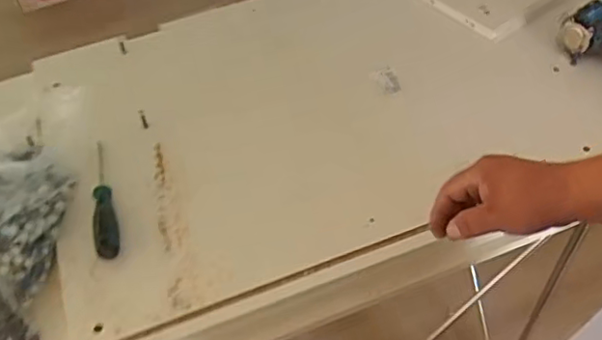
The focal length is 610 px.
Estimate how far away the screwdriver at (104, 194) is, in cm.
81.1
